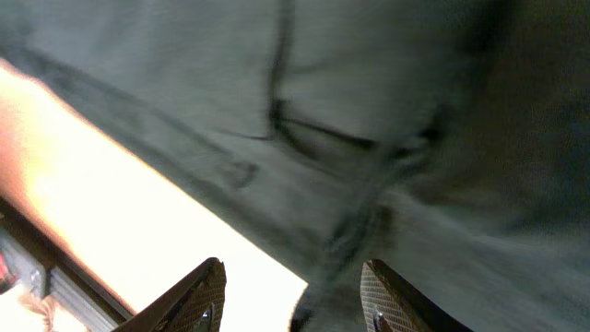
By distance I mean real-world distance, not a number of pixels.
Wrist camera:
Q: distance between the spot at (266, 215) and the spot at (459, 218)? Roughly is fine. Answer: The segment joining the spot at (266, 215) and the spot at (459, 218) has a length of 107 mm.
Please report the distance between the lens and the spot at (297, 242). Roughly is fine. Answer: The spot at (297, 242) has a depth from the camera of 186 mm.
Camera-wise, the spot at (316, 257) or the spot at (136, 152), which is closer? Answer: Comparing the spot at (316, 257) and the spot at (136, 152), the smaller distance from the camera belongs to the spot at (316, 257).
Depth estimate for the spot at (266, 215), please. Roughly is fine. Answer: The spot at (266, 215) sits 188 mm from the camera.
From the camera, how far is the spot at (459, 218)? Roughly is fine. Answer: Along the camera's viewing axis, the spot at (459, 218) is 143 mm out.
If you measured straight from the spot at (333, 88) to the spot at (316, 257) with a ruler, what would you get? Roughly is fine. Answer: In the real scene, the spot at (333, 88) and the spot at (316, 257) are separated by 102 mm, point to point.
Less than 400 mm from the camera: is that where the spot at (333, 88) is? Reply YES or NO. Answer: YES
